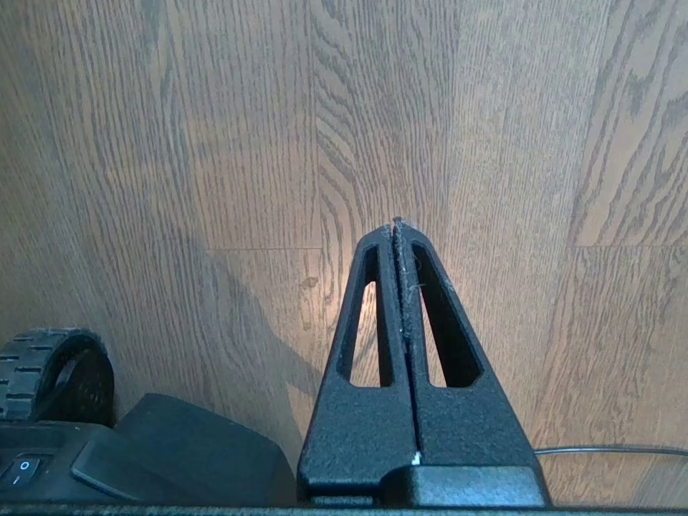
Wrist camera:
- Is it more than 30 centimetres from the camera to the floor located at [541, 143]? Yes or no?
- Yes.
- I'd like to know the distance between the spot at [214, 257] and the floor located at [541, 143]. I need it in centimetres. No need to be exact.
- It's about 34 centimetres.
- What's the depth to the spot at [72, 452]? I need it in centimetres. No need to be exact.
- Around 34 centimetres.
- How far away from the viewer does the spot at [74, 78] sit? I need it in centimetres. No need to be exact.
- About 42 centimetres.
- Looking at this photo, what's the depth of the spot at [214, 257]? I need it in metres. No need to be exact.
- It's roughly 0.48 metres from the lens.
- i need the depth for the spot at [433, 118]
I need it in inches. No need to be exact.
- 16 inches or so.
